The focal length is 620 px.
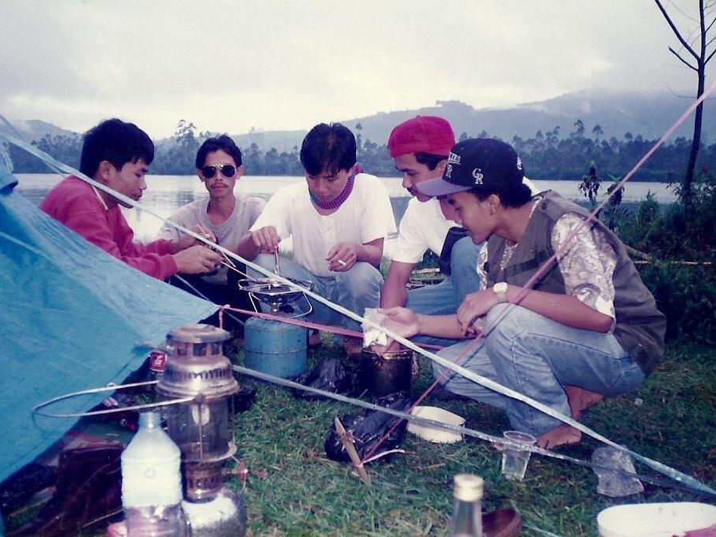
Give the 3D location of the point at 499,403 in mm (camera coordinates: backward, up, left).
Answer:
(-2875, -622, -652)

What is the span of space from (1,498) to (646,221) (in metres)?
5.51

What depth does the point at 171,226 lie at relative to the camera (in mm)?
4247

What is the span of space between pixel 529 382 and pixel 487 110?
8.05 meters

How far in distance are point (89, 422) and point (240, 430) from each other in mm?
653

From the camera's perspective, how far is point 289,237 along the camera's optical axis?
4382 millimetres

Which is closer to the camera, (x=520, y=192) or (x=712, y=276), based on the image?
(x=520, y=192)

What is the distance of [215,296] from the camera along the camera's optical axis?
4189mm

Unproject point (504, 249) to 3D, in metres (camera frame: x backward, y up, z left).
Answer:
(-2.88, 0.09, -0.68)

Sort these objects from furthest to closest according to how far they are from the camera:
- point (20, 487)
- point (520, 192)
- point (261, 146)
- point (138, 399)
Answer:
point (261, 146)
point (138, 399)
point (520, 192)
point (20, 487)

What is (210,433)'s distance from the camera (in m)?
1.92

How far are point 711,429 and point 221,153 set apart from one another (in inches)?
129

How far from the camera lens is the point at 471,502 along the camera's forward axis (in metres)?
1.37

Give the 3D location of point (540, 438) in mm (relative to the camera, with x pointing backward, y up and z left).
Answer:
(-2699, -737, -792)

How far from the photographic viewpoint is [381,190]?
430cm

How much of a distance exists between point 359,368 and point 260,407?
0.56 m

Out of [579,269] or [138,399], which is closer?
[579,269]

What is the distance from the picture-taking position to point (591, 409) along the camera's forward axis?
324cm

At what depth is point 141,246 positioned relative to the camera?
373cm

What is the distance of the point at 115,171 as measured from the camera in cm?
332

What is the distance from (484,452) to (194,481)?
4.40 feet

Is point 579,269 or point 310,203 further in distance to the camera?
point 310,203

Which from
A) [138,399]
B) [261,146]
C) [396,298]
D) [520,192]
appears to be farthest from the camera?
[261,146]
